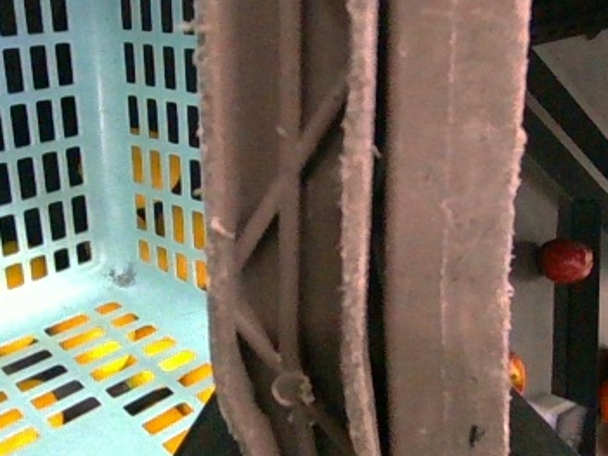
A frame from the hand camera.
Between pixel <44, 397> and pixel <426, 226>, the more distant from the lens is pixel <44, 397>.
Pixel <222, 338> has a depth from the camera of 7.2 cm.
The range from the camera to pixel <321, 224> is 7.2 cm.
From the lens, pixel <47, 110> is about 33.8 cm away.
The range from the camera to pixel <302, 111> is 7.1 cm.
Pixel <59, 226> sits 35.6 cm from the camera.
